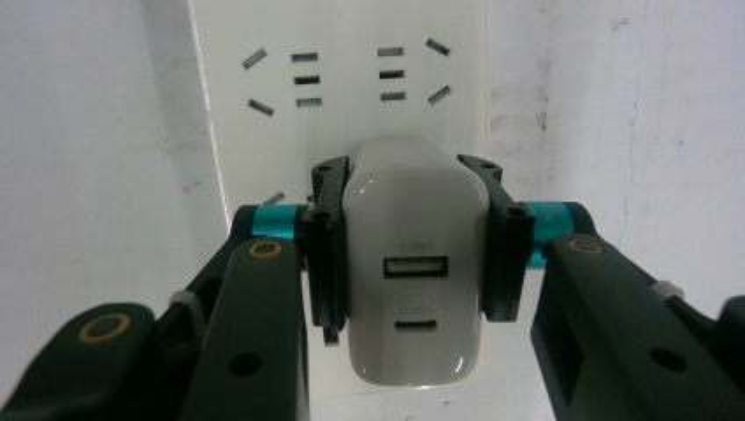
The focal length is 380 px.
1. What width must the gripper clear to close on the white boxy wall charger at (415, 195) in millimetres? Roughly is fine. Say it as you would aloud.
thirty millimetres
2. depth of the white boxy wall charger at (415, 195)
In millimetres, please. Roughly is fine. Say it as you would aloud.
seventy-nine millimetres
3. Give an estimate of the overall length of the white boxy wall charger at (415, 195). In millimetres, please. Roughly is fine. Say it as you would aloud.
sixty millimetres
